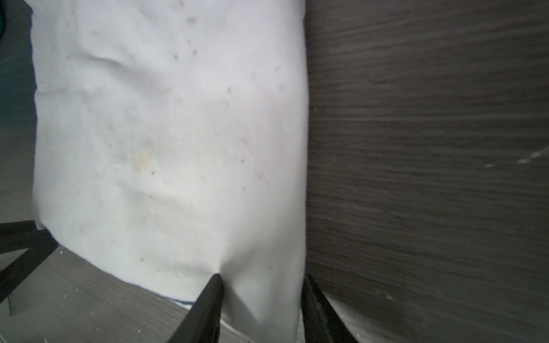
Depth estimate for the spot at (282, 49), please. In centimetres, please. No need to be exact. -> The range from the camera to the spot at (282, 49) is 7 cm.
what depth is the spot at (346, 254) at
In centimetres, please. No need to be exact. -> The spot at (346, 254) lies at roughly 9 cm from the camera.
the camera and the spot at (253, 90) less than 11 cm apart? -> yes
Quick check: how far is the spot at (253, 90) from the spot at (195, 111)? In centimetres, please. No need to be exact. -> A straight line from the spot at (253, 90) to the spot at (195, 111) would be 3 cm long.
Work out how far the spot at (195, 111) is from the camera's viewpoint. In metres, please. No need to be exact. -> In camera coordinates, the spot at (195, 111) has a depth of 0.08 m.
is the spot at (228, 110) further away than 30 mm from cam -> yes
